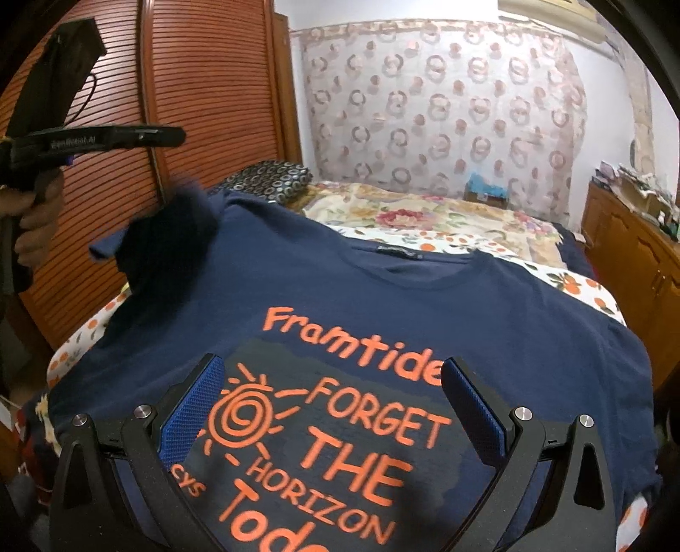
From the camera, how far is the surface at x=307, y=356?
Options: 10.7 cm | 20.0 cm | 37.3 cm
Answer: 20.0 cm
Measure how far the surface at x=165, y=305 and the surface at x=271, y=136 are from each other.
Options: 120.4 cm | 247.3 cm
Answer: 120.4 cm
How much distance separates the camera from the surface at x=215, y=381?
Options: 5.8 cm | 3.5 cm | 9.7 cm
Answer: 9.7 cm
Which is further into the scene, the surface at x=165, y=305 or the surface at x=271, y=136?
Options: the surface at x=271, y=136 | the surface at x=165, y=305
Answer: the surface at x=271, y=136
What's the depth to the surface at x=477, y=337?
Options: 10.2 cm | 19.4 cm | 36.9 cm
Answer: 19.4 cm
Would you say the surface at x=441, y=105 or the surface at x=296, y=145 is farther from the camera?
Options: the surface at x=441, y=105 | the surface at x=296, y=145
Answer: the surface at x=296, y=145
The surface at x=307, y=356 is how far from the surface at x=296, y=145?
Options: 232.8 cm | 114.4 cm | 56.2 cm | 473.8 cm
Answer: 232.8 cm
